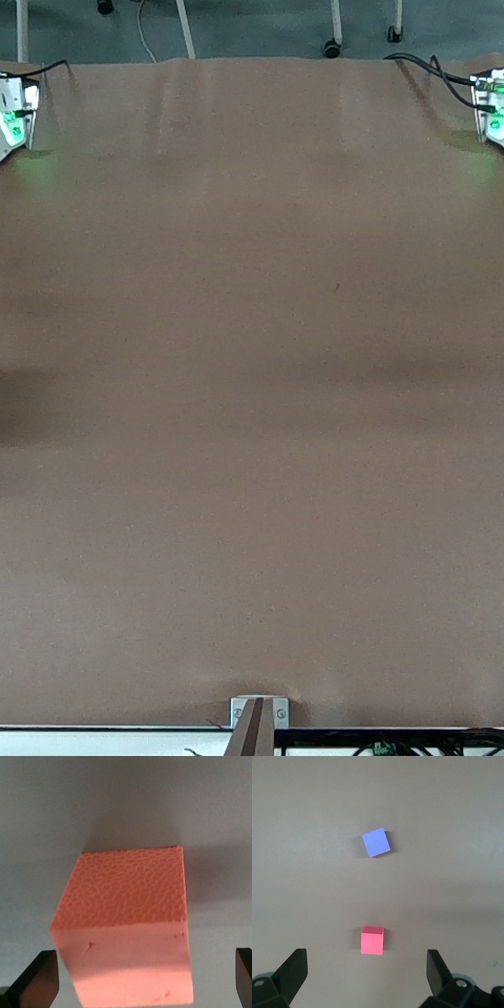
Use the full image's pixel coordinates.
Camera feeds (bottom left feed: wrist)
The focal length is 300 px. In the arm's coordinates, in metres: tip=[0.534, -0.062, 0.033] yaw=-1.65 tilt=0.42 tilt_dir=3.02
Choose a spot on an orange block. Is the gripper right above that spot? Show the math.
Orange block: at (125, 913)
Where the gripper would land: (147, 953)
Gap right in the image ≈ -0.006 m
Gap up in the image ≈ 0.041 m
Image right, in the arm's axes = (cos(yaw), sin(yaw)) = (cos(-1.65), sin(-1.65)) = (-0.079, -0.997)
Image up, in the arm's axes = (-sin(yaw), cos(yaw)) = (0.997, -0.079)
Move = gap right · image right + gap up · image up = -0.006 · (-0.079, -0.997) + 0.041 · (0.997, -0.079) = (0.041, 0.003) m
New position = tip + move = (0.534, -0.062) + (0.041, 0.003) = (0.575, -0.059) m
Length of the move = √(0.041² + 0.003²) = 0.041 m
Lined up (within 0.02 m)? 0.041 ≥ 0.02, so no
